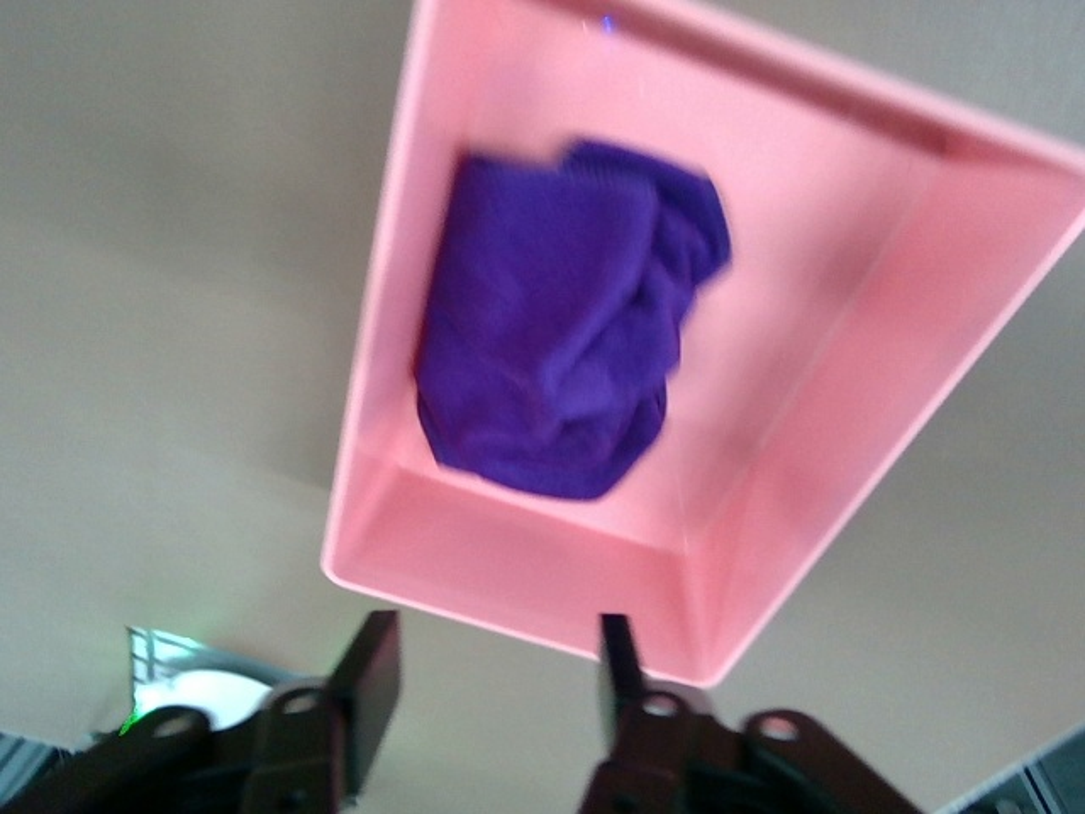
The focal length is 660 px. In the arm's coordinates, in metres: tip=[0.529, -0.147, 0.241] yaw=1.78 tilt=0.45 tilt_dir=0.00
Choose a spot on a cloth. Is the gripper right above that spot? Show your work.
Cloth: at (560, 356)
Spot straight below the gripper: (561, 307)
Error right in the image ≈ -0.001 m
Error up in the image ≈ -0.027 m
Image right, in the arm's axes = (cos(yaw), sin(yaw)) = (cos(1.78), sin(1.78)) = (-0.208, 0.978)
Image up, in the arm's axes = (-sin(yaw), cos(yaw)) = (-0.978, -0.208)
Move = error right × image right + error up × image up = -0.001 × (-0.208, 0.978) + (-0.027) × (-0.978, -0.208) = (0.027, 0.005) m
Goal = tip + move = (0.529, -0.147) + (0.027, 0.005) = (0.556, -0.142) m
Length of the move = √(0.027² + 0.005²) = 0.027 m
Lined up (within 0.02 m)? 0.027 ≥ 0.02, so no
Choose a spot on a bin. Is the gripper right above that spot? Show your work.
Bin: at (511, 579)
Spot straight below the gripper: (561, 307)
Error right in the image ≈ -0.030 m
Error up in the image ≈ -0.179 m
Image right, in the arm's axes = (cos(yaw), sin(yaw)) = (cos(1.78), sin(1.78)) = (-0.208, 0.978)
Image up, in the arm's axes = (-sin(yaw), cos(yaw)) = (-0.978, -0.208)
Move = error right × image right + error up × image up = -0.030 × (-0.208, 0.978) + (-0.179) × (-0.978, -0.208) = (0.181, 0.008) m
Goal = tip + move = (0.529, -0.147) + (0.181, 0.008) = (0.710, -0.139) m
Length of the move = √(0.181² + 0.008²) = 0.181 m
Lined up (within 0.02 m)? 0.181 ≥ 0.02, so no
